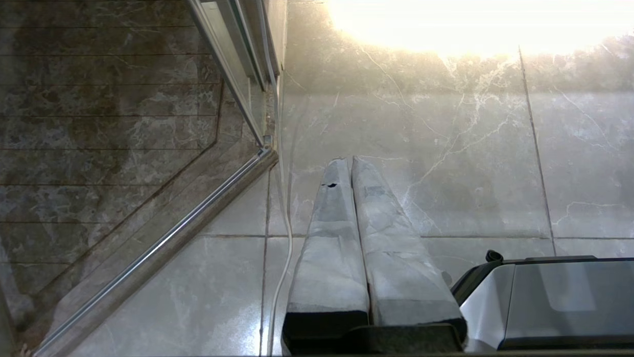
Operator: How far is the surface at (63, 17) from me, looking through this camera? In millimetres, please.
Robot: Looks like 755 mm.
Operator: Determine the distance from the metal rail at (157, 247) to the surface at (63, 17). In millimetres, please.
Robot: Somewhere around 586 mm.
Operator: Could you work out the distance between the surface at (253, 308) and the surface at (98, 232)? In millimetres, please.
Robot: Best guess: 322 mm.
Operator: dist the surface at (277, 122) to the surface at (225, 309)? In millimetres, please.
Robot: roughly 371 mm
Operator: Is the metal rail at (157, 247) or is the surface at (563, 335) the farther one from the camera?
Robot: The metal rail at (157, 247) is the more distant one.
